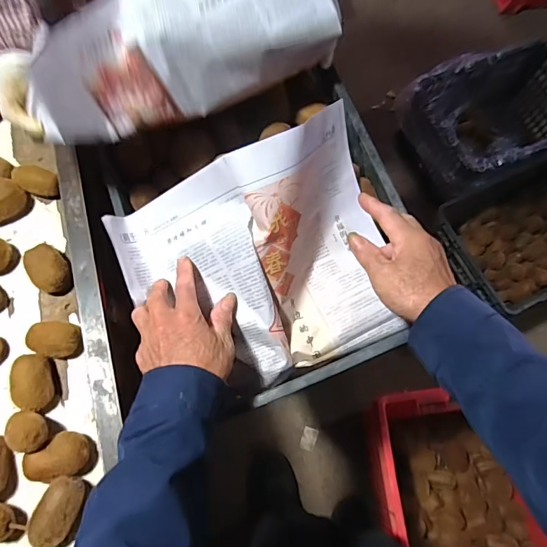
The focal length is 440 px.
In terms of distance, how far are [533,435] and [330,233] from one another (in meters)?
0.293

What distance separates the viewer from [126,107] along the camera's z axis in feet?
1.569

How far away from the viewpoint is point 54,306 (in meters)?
0.591

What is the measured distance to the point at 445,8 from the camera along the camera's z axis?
79.83 inches

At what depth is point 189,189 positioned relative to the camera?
0.485 m

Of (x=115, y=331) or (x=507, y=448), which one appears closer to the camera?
(x=507, y=448)

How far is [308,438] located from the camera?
128.7 centimetres

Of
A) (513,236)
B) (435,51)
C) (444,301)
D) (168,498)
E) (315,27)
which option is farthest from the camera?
(435,51)

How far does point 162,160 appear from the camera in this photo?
614 millimetres

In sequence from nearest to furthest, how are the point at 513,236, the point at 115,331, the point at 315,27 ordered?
1. the point at 315,27
2. the point at 115,331
3. the point at 513,236

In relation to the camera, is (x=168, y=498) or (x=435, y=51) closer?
(x=168, y=498)

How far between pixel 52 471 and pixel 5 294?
0.799 feet

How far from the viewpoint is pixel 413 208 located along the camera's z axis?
1.777 meters

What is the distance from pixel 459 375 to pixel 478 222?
122.4cm

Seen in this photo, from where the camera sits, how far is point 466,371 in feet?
1.251

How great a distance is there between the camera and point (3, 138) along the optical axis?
0.695 metres

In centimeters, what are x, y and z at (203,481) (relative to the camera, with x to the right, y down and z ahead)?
(-18.2, 53.7, 114.0)

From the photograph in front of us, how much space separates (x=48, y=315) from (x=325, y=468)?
0.946 meters

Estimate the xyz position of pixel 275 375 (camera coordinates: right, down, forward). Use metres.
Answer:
(0.002, 0.119, 0.512)

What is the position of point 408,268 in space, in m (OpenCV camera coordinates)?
(0.126, -0.005, 0.410)

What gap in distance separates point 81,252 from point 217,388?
0.294m

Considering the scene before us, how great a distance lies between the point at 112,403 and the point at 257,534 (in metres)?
0.435

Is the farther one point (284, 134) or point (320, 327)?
point (320, 327)
